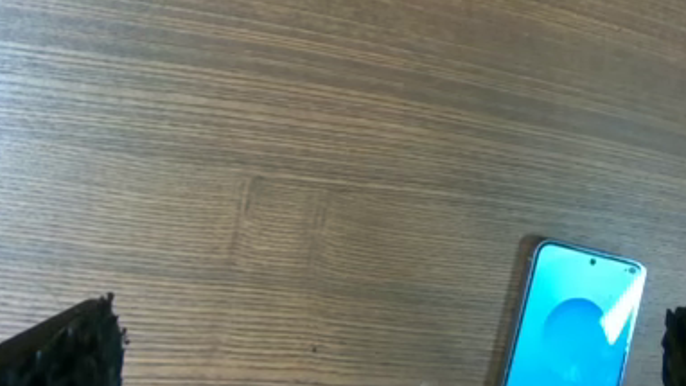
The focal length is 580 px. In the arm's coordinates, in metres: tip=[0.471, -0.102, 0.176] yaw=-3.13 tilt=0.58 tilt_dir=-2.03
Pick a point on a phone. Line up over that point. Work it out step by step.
Phone: pixel (570, 347)
Where the gripper would land: (288, 222)
Offset right in the image: about 0.149 m
Offset up in the image: about -0.070 m
Image right, in the arm's axes = (cos(yaw), sin(yaw)) = (cos(-3.13), sin(-3.13)) = (-1.000, -0.012)
Image up, in the arm's axes = (-sin(yaw), cos(yaw)) = (0.012, -1.000)
Move = offset right * image right + offset up * image up = 0.149 * (-1.000, -0.012) + (-0.070) * (0.012, -1.000) = (-0.150, 0.068) m
Goal = tip + move = (0.471, -0.102) + (-0.150, 0.068) = (0.321, -0.034) m
Distance to move = sqrt((-0.150)^2 + 0.068^2) = 0.165 m
Lined up already (within 0.02 m)? 0.165 >= 0.02, so no
